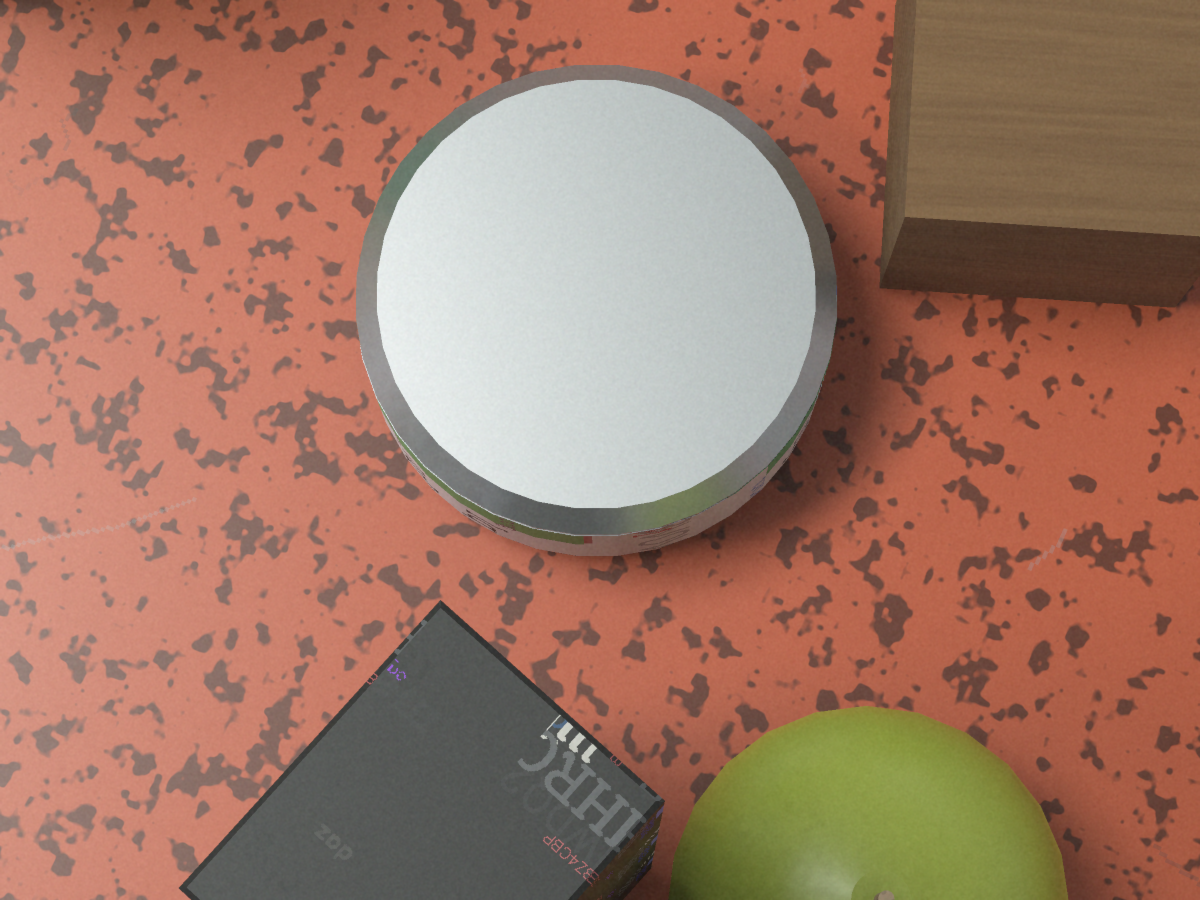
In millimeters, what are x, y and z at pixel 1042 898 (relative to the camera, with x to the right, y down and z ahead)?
(73, 74, 535)

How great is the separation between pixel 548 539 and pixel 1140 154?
12.3cm

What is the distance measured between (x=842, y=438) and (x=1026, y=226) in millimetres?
66

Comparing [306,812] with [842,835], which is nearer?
[306,812]

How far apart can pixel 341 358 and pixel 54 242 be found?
0.058m

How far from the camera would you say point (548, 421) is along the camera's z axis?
22.26 inches

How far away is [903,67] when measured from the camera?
57.9 cm

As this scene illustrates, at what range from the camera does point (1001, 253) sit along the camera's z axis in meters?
0.572

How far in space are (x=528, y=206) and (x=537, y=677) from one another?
8.7 centimetres

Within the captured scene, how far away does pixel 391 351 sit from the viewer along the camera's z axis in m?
0.568

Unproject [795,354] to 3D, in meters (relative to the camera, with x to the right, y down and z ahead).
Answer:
(0.034, -0.017, 0.567)

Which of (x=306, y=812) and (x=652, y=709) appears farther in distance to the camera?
(x=652, y=709)

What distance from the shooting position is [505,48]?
61.3cm

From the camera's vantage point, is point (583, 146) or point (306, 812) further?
point (583, 146)

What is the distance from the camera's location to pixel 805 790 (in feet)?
1.747

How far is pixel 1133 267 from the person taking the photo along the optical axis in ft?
1.887

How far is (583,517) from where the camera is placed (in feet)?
1.850

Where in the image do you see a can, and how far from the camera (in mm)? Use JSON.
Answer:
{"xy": [596, 309], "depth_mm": 569}
